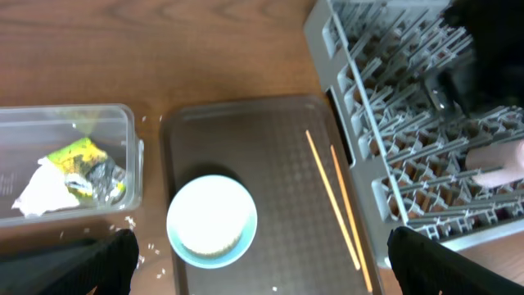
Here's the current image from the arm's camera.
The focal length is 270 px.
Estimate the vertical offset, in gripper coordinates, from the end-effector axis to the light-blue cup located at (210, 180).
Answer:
down: 135 mm
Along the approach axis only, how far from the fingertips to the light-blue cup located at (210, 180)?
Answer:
245 mm
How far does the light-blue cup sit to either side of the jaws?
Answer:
left: 75 mm
